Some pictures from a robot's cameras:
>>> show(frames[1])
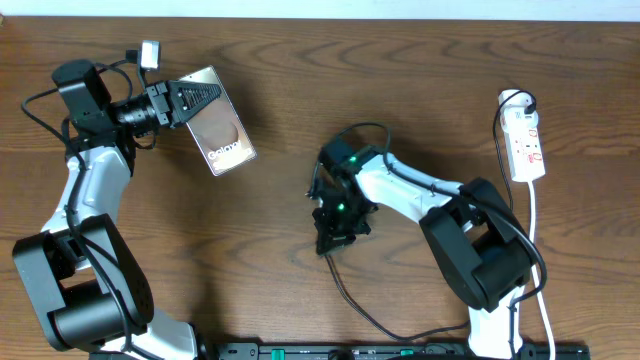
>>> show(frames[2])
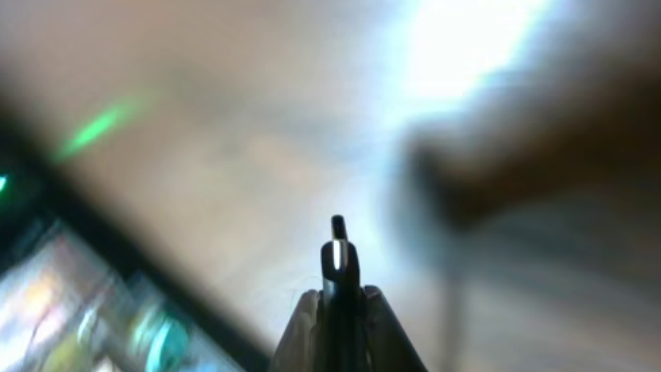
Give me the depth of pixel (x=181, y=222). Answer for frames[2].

18.8 cm

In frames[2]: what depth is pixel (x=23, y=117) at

23.6 cm

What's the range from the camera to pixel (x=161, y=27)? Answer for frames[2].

9.9 cm

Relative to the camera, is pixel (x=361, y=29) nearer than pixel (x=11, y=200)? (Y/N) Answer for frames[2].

Y

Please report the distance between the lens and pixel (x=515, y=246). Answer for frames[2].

7.8 cm

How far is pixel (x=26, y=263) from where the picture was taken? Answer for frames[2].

27.4 cm

